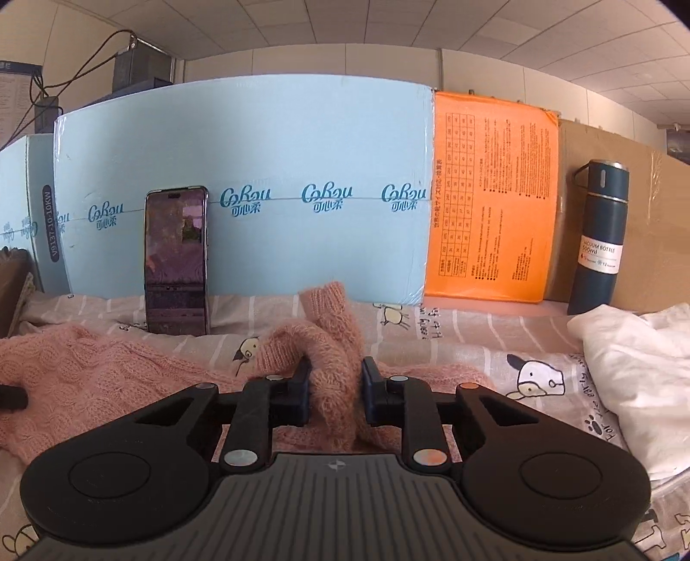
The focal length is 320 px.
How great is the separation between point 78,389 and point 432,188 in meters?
0.40

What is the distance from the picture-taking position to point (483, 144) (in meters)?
0.37

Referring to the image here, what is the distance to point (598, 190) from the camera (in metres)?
0.29

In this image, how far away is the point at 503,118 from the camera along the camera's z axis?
1.140ft

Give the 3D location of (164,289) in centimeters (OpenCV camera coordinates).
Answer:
(-17.8, 0.2, 30.7)

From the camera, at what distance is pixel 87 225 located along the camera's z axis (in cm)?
30.2

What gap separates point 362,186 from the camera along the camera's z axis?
340 mm

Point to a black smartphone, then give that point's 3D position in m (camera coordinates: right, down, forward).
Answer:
(177, 263), at (-0.161, -0.025, 0.306)

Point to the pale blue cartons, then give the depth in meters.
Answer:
(302, 150), 0.318 meters

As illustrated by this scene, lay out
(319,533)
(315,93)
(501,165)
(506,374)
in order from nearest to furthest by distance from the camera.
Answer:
(319,533) < (506,374) < (315,93) < (501,165)

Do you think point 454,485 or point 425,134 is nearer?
point 454,485

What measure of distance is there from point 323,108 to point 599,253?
0.39 meters

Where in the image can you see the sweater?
[332, 345]

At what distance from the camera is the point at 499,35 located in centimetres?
235.0

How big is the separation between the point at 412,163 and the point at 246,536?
0.37 meters

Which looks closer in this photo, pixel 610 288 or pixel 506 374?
pixel 506 374

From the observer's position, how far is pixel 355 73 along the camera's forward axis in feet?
11.00

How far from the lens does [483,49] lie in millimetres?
2848

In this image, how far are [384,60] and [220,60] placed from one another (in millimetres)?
2141

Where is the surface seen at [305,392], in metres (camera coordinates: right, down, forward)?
(-0.009, 0.034, 0.100)
